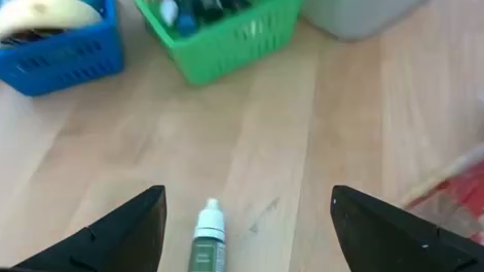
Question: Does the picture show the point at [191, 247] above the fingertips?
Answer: no

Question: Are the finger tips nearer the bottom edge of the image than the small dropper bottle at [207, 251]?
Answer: no

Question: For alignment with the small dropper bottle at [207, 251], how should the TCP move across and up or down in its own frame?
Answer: 1.6 cm left, then 6.1 cm down

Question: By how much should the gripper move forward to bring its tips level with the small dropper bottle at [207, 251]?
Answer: 4.8 cm

